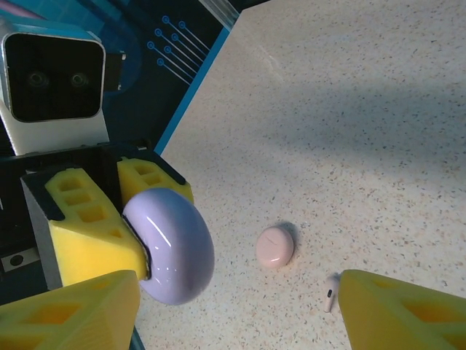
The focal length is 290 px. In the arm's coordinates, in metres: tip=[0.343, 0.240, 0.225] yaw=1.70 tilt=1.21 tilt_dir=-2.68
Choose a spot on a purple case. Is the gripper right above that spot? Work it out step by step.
Purple case: pixel (171, 244)
Spot straight below the gripper: (415, 339)
Error right in the image: about -0.020 m
Error up in the image: about 0.015 m
Image right, in the arm's axes = (cos(yaw), sin(yaw)) = (cos(1.70), sin(1.70)) = (-0.129, 0.992)
Image up, in the arm's axes = (-sin(yaw), cos(yaw)) = (-0.992, -0.129)
Move = error right * image right + error up * image up = -0.020 * (-0.129, 0.992) + 0.015 * (-0.992, -0.129) = (-0.012, -0.022) m
Target = tip + move = (0.343, 0.240) + (-0.012, -0.022) = (0.331, 0.218) m
Distance to move = sqrt((-0.012)^2 + (-0.022)^2) = 0.025 m
Lined up (within 0.02 m)? 0.025 >= 0.02, so no
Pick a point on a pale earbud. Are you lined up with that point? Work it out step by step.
Pale earbud: pixel (331, 292)
Spot straight below the gripper: (415, 339)
Error right in the image: about -0.055 m
Error up in the image: about 0.043 m
Image right, in the arm's axes = (cos(yaw), sin(yaw)) = (cos(1.70), sin(1.70)) = (-0.129, 0.992)
Image up, in the arm's axes = (-sin(yaw), cos(yaw)) = (-0.992, -0.129)
Move = error right * image right + error up * image up = -0.055 * (-0.129, 0.992) + 0.043 * (-0.992, -0.129) = (-0.036, -0.060) m
Target = tip + move = (0.343, 0.240) + (-0.036, -0.060) = (0.307, 0.180) m
Distance to move = sqrt((-0.036)^2 + (-0.060)^2) = 0.070 m
Lined up (within 0.02 m)? 0.070 >= 0.02, so no
